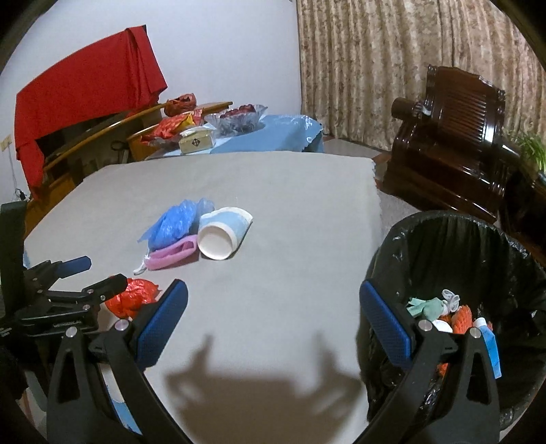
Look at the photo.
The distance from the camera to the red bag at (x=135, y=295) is 19 cm.
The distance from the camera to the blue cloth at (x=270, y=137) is 69 cm.
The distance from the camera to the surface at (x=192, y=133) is 64 cm.
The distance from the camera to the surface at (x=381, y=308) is 8 cm.
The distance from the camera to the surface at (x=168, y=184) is 48 cm.
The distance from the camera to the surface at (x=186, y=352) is 17 cm.
